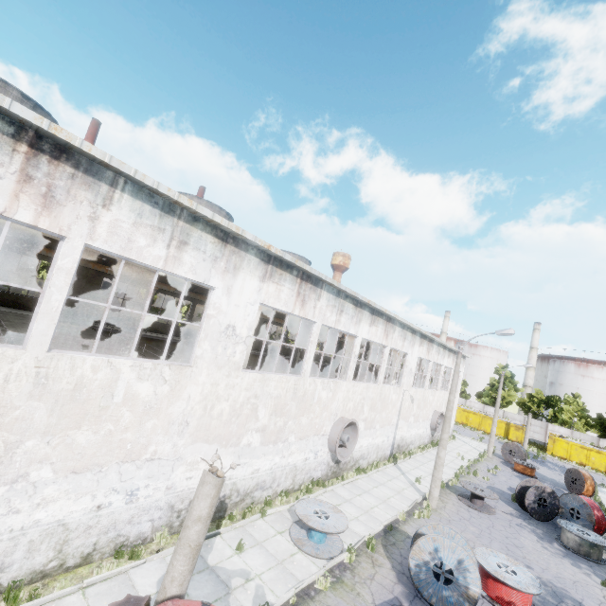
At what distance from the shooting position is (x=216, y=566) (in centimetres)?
893

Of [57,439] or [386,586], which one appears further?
[386,586]

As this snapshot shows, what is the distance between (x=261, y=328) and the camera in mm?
36188

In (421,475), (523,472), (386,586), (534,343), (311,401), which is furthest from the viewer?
(534,343)

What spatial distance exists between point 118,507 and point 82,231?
7.44 metres

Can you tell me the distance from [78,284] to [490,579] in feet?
92.1

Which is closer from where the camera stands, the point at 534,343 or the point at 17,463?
the point at 17,463

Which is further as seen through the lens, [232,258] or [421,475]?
[421,475]

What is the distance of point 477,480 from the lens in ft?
75.1

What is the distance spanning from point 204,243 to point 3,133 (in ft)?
15.6

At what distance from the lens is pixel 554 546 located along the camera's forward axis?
15430 millimetres

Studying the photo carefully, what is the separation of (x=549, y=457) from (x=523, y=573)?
3881cm

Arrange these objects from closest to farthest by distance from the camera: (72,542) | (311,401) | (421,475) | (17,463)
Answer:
(17,463) < (72,542) < (311,401) < (421,475)

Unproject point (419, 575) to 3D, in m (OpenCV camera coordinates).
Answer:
(3.76, 8.76, 9.75)

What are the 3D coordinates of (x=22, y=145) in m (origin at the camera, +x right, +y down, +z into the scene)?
(-5.73, -3.22, 6.18)

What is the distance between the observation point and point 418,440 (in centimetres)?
2748

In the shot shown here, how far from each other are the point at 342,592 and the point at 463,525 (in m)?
9.59

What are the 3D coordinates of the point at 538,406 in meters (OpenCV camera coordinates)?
(39.82, 17.55, 51.28)

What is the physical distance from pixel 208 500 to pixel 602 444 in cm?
6115

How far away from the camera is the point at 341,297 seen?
1551cm

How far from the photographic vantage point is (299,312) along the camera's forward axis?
1320cm

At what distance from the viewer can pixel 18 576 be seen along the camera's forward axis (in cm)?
662

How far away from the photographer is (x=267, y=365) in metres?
37.6
